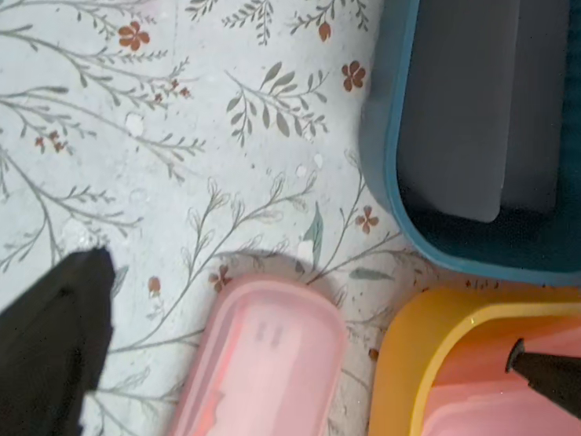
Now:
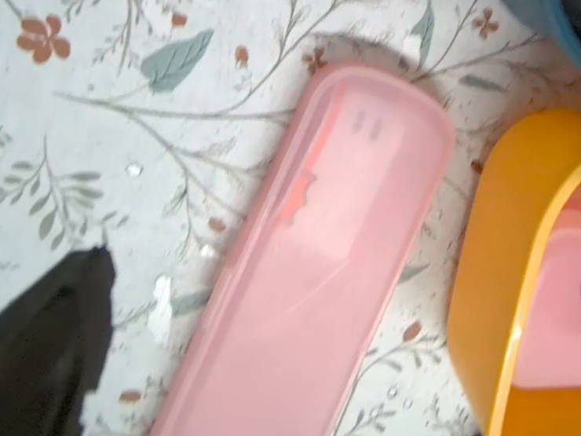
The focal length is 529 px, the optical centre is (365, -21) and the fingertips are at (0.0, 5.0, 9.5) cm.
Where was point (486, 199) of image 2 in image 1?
[381, 386]
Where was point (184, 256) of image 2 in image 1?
out of view
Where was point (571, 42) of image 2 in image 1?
[413, 235]
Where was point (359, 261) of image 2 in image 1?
out of view
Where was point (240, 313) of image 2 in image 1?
out of view
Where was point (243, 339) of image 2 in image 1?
out of view
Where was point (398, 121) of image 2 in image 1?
[296, 325]
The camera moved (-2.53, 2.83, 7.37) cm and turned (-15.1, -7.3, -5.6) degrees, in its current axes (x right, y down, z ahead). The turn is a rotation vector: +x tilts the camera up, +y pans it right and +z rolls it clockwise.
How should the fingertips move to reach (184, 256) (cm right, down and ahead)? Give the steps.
In image 1: out of view, so can't triangulate
Depth ≈ 23.1 cm
Right of the camera ≈ -7.9 cm
Down from the camera ≈ 11.3 cm
Offset = (right, down, depth) − fingertips = (-7.9, 11.3, 23.1) − (0.0, 5.0, 9.5) = (-7.9, 6.3, 13.6) cm
Is that point where the fingertips would close? no
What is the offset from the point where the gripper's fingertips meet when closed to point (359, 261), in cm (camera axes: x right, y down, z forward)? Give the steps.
In image 1: out of view, so can't triangulate
Depth ≈ 23.6 cm
Right of the camera ≈ -0.3 cm
Down from the camera ≈ 11.8 cm
Offset = (right, down, depth) − fingertips = (-0.3, 11.8, 23.6) − (0.0, 5.0, 9.5) = (-0.3, 6.8, 14.1) cm
Is that point where the fingertips would close? no
